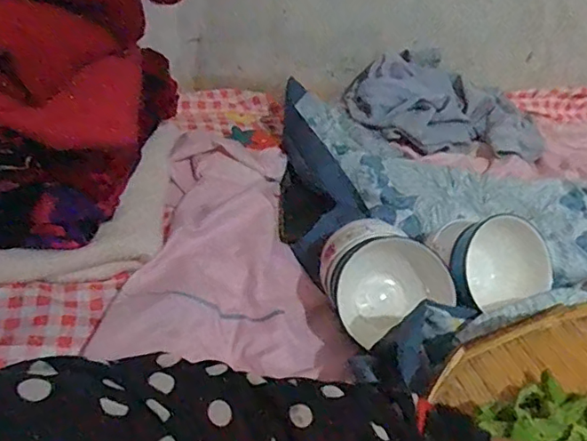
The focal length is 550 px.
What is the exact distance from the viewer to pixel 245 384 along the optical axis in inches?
12.15

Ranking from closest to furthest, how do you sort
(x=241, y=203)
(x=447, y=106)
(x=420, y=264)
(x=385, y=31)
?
(x=420, y=264), (x=241, y=203), (x=447, y=106), (x=385, y=31)

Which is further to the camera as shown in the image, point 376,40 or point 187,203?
point 376,40

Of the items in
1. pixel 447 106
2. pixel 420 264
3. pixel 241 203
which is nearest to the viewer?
pixel 420 264

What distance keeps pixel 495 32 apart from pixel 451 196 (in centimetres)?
48.5

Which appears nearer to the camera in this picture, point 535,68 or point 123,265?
point 123,265

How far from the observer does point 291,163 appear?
89.9 centimetres

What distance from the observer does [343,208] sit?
0.837 meters

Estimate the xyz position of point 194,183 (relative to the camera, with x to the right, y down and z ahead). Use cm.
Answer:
(-14.5, -5.4, 81.0)

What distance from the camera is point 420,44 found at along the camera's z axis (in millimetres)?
1129

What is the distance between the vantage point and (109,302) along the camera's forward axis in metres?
0.647

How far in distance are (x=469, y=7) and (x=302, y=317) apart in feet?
2.526

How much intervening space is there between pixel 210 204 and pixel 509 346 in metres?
0.432

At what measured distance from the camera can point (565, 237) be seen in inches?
32.13

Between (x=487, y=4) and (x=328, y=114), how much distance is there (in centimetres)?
41.0

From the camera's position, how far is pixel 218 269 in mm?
691

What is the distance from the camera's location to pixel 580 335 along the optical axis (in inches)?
20.24

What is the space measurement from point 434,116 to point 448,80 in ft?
0.342

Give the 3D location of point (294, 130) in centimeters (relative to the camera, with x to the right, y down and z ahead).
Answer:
(0.1, -14.8, 90.8)

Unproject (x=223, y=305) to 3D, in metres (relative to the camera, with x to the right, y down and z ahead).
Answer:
(-0.084, 0.101, 0.659)

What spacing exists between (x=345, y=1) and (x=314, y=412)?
924mm

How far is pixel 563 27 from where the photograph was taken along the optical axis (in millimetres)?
1164
